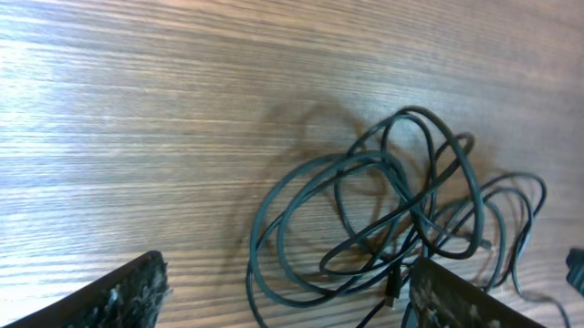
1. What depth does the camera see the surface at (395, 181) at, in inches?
8.4 inches.
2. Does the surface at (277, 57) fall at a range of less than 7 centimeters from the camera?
No.
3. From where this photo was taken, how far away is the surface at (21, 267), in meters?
0.144 meters.
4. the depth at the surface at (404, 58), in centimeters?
20.0 centimeters.
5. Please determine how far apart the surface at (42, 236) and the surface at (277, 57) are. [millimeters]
153 millimeters.
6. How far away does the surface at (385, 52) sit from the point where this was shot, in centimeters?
19.4 centimeters.
